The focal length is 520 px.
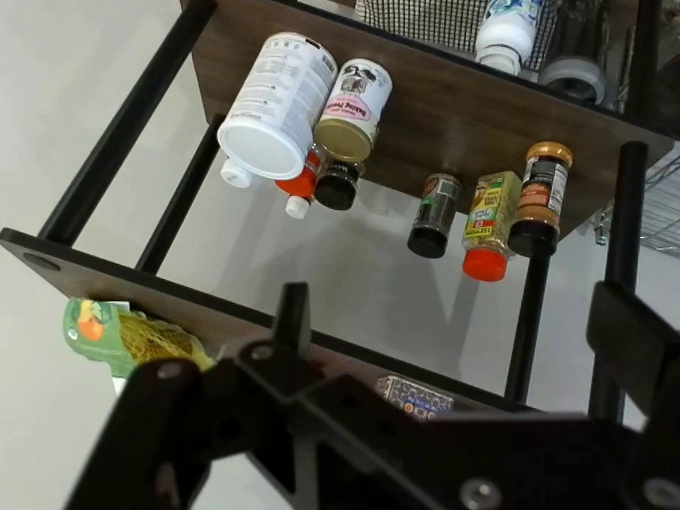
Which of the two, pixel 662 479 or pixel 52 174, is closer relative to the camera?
pixel 662 479

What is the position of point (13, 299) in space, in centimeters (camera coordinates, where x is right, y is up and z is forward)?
(-52.6, -7.2, 85.5)

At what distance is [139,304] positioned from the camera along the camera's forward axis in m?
0.520

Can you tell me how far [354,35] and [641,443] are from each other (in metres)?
0.578

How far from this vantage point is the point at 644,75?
624mm

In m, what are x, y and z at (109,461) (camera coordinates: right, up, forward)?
(-0.037, -0.033, 0.085)

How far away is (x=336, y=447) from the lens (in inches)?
3.41

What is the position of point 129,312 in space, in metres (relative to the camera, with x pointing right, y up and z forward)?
(-0.207, -0.056, 0.520)

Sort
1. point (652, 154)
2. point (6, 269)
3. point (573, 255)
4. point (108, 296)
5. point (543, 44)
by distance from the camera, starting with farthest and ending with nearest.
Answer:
point (573, 255), point (6, 269), point (543, 44), point (652, 154), point (108, 296)

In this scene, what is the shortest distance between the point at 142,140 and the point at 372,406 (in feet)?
3.239

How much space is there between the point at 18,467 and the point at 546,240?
2.639 feet

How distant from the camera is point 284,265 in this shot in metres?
0.930

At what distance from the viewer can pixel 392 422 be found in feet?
0.283

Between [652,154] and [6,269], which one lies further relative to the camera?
[6,269]

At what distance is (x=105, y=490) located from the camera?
79 millimetres

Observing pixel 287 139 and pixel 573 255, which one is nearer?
pixel 287 139

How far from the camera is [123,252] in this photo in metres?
0.904

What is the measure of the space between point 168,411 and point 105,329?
0.466m

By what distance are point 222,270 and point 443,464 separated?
87.2 cm

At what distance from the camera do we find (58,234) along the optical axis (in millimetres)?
482

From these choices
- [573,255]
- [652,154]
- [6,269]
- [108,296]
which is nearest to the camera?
[108,296]

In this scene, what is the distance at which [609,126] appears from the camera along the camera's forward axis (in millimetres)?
576

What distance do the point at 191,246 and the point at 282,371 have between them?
33.61 inches
